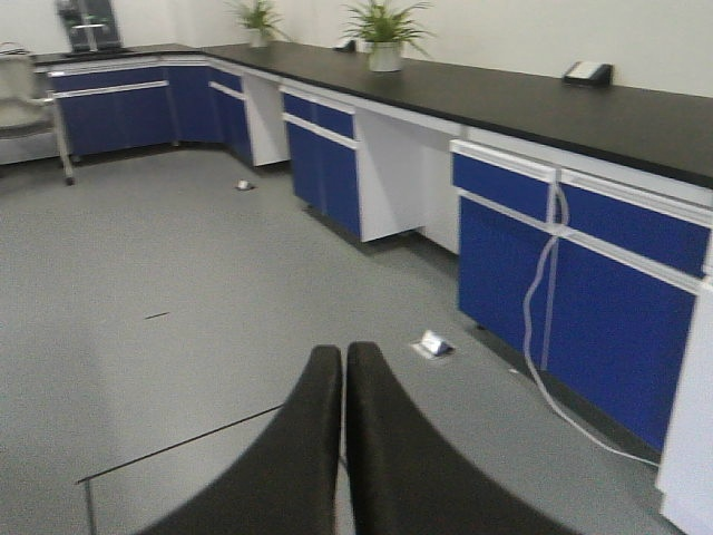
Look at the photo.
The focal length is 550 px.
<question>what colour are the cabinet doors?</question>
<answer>dark blue</answer>
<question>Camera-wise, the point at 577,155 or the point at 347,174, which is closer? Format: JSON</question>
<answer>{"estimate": "point at 577,155"}</answer>
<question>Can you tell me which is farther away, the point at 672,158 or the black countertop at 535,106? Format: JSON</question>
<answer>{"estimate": "black countertop at 535,106"}</answer>
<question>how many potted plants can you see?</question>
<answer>two</answer>
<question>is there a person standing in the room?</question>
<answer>no, there's nobody in view.</answer>
